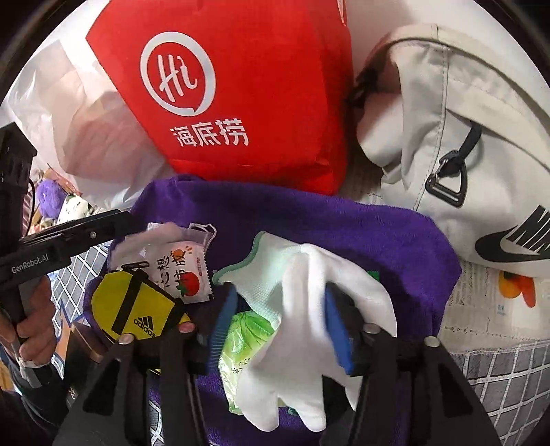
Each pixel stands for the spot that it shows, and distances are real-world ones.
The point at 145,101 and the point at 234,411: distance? My estimate is 11.2 inches.
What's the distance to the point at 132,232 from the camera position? I'd say 5.6 inches.
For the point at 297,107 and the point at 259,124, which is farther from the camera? It would be the point at 259,124.
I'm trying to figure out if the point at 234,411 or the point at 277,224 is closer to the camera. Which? The point at 234,411, it seems.
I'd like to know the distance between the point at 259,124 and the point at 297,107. Just about 1.3 inches.
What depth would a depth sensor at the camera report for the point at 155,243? I'd say 6.8 inches.
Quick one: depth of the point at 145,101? About 5.9 inches from the camera.
